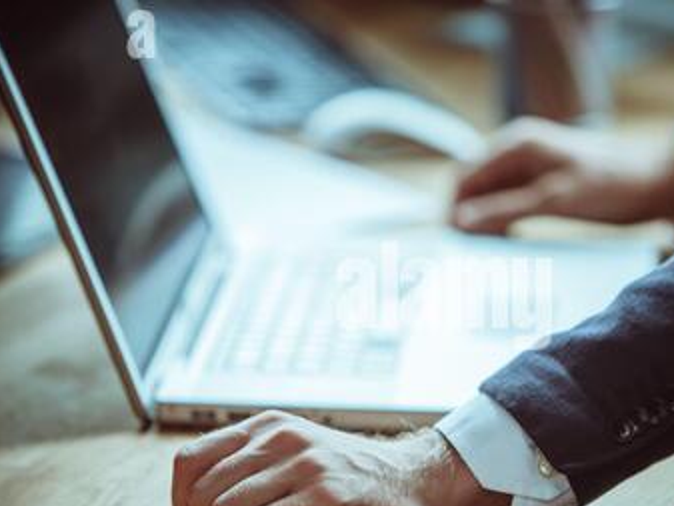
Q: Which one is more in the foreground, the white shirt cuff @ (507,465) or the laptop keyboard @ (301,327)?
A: I'd say the white shirt cuff.
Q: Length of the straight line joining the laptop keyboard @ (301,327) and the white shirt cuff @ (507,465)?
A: It's about 23.6 centimeters.
